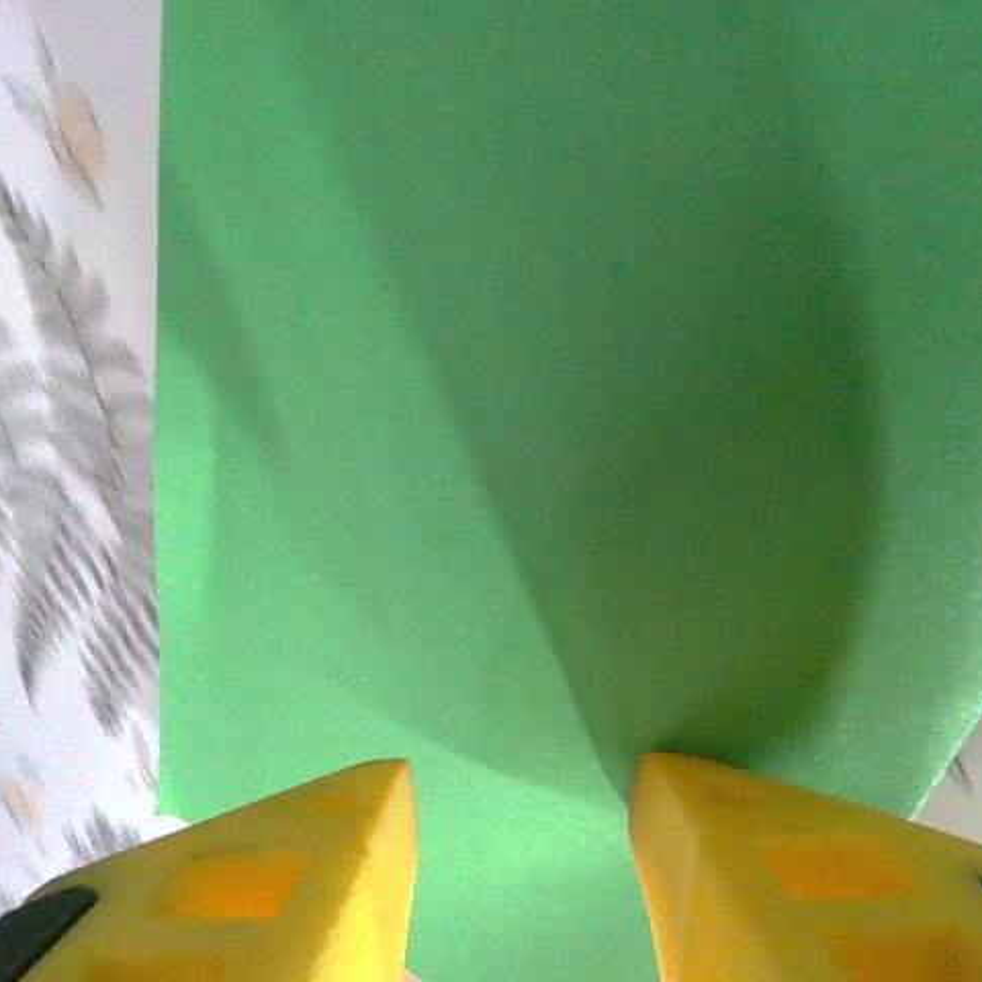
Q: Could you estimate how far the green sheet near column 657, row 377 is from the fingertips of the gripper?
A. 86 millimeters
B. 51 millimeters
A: B.
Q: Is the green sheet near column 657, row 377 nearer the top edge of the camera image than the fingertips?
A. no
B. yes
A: B.
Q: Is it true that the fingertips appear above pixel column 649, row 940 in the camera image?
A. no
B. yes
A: B.
